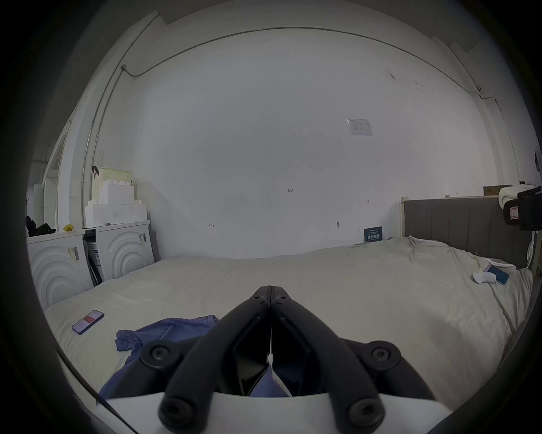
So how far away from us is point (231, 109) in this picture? 1.16m.
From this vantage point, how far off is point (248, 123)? 1.16m.
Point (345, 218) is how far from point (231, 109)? 1.31m.
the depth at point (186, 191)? 1.23m.
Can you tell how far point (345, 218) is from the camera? 1.14m.
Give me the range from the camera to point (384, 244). 0.93m.
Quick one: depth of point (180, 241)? 1.25m.
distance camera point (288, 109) 1.13m.
